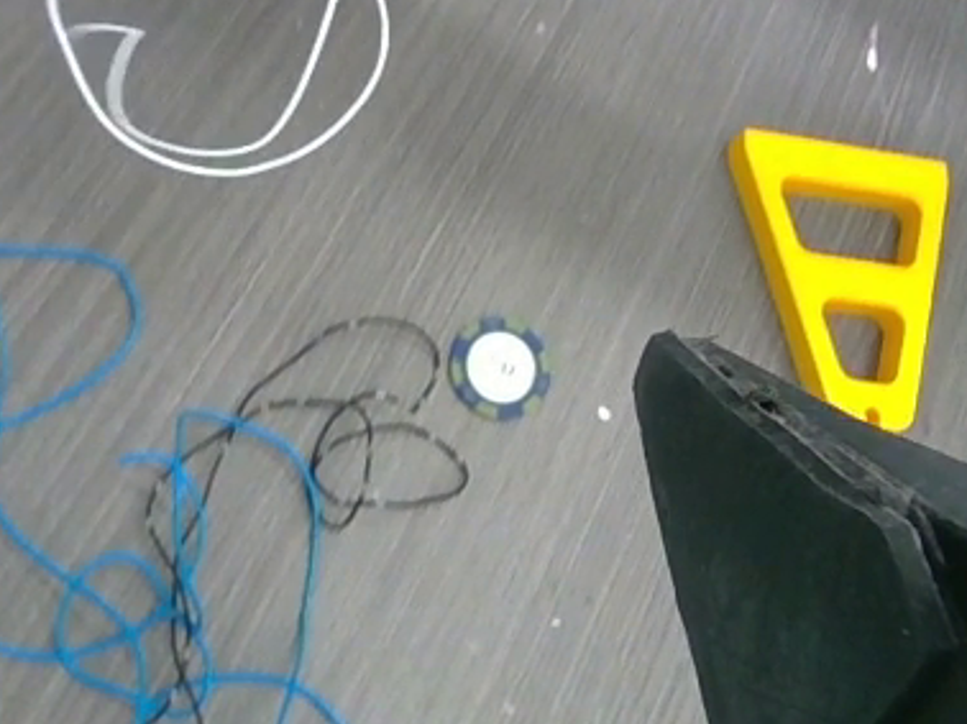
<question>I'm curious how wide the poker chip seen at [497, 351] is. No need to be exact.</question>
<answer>0.04 m.</answer>
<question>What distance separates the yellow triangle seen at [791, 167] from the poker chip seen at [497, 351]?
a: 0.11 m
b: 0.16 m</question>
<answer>b</answer>
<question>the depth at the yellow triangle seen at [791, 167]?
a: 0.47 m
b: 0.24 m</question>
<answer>a</answer>
